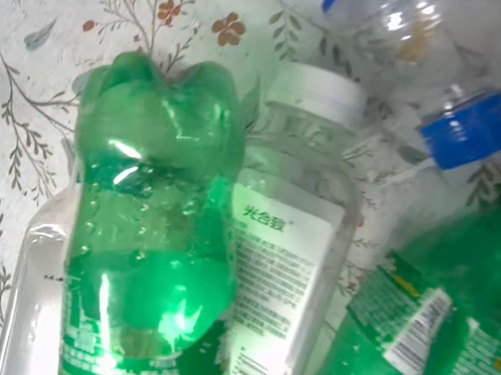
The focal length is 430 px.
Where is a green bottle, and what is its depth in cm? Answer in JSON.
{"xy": [452, 328], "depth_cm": 16.4}
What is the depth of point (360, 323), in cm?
17.0
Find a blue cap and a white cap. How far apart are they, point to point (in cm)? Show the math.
Blue cap: at (478, 127), depth ≈ 15.0 cm
White cap: at (305, 87), depth ≈ 17.1 cm
Difference across the image ≈ 5.7 cm
Depth difference = 17.1 - 15.0 = 2.1 cm
Straight-line distance = √(difference across the image² + depth difference²) = √(5.7² + 2.1²) = 6.1 cm
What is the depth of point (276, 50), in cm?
21.7
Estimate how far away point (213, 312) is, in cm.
13.9
